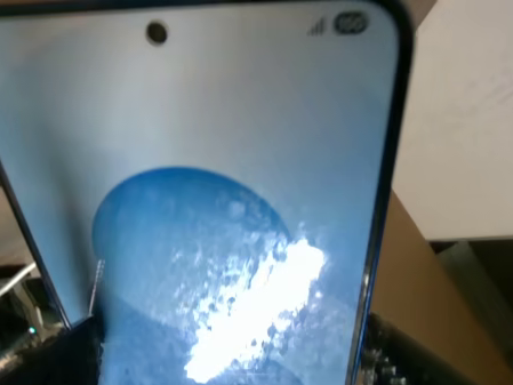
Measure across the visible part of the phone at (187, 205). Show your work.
Actual size ≈ 8.0 cm
Edges: (11, 205), (385, 205)
Size in the image = 385 - 11 = 374 px
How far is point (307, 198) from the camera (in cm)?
7.3
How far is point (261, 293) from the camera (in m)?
0.08
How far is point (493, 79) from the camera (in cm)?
47.8
